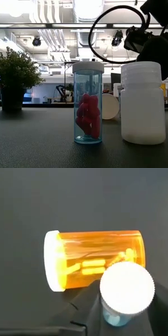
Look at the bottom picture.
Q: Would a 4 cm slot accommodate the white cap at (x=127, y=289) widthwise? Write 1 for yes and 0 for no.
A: 1
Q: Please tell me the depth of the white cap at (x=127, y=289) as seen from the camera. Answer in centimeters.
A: 8.8 cm.
